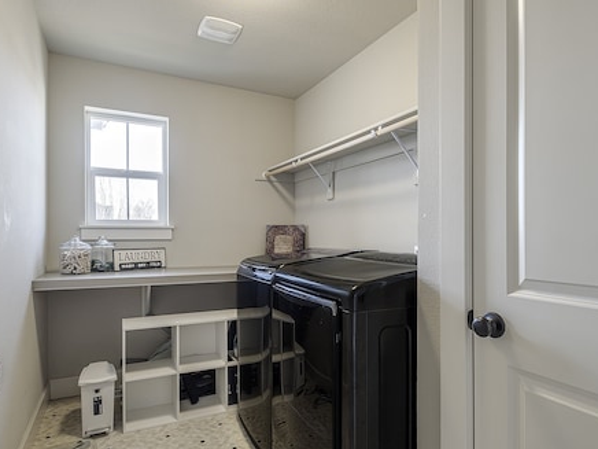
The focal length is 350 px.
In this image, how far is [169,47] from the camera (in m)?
2.49

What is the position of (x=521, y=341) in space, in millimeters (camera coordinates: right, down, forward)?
(564, 296, 862)

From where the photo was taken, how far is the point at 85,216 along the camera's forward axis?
2694mm

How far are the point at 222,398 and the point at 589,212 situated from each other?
2433mm

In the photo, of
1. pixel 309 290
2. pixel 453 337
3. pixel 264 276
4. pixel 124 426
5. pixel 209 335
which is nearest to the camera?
pixel 453 337

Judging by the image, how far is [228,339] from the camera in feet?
7.97

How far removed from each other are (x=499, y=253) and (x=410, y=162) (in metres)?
1.23

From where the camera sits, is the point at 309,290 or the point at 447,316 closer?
the point at 447,316

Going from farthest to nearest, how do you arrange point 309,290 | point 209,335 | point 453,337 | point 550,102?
point 209,335
point 309,290
point 453,337
point 550,102

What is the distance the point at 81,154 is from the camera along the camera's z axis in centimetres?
269

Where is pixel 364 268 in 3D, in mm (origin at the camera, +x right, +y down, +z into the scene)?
(263, 179, 1397)

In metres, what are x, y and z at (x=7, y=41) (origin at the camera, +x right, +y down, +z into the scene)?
(-1.27, -0.79, 1.61)

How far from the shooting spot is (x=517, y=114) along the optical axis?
2.91ft

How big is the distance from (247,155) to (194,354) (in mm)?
1734

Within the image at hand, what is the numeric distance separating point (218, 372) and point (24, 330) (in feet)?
3.93

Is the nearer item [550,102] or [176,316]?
[550,102]

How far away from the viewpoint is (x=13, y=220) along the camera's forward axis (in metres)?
1.69

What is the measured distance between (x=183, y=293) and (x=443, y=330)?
236 cm

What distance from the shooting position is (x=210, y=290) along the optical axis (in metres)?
3.03

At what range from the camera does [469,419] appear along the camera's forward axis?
0.95 metres

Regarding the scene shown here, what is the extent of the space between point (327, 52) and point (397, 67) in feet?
1.92

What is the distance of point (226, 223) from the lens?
313 centimetres

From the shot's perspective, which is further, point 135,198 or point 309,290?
point 135,198
